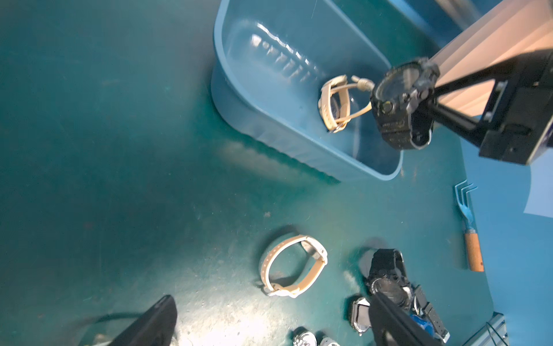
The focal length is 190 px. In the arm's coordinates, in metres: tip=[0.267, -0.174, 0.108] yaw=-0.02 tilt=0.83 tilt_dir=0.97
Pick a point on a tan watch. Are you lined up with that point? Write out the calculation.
Tan watch: pixel (312, 245)
Going straight down, the gripper lands at: (219, 262)
Offset right in the picture ~ 0.091 m
Offset up in the picture ~ 0.010 m
Picture right, in the arm's axes = (cos(yaw), sin(yaw)) = (cos(-0.02), sin(-0.02)) = (1.000, -0.020)
Picture up, in the arm's axes = (-sin(yaw), cos(yaw)) = (0.020, 1.000)
Move = offset right * picture right + offset up * picture up = 0.091 * (1.000, -0.020) + 0.010 * (0.020, 1.000) = (0.091, 0.008) m
New position = tip + move = (0.267, -0.174) + (0.091, 0.008) = (0.358, -0.166) m
Distance to move = sqrt(0.091**2 + 0.008**2) = 0.091 m
Lined up (within 0.02 m)? 0.091 >= 0.02, so no
